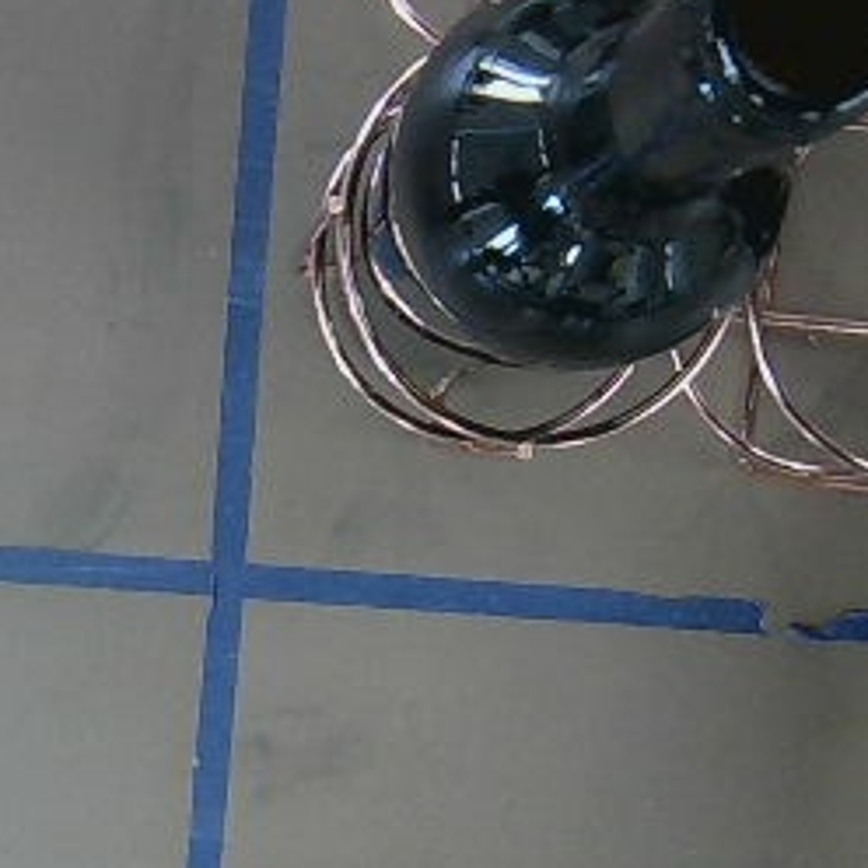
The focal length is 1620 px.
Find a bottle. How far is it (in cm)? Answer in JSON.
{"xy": [596, 141], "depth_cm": 25.0}
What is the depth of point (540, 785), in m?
0.469
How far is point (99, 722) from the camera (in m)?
0.462
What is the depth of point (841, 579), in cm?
46.2
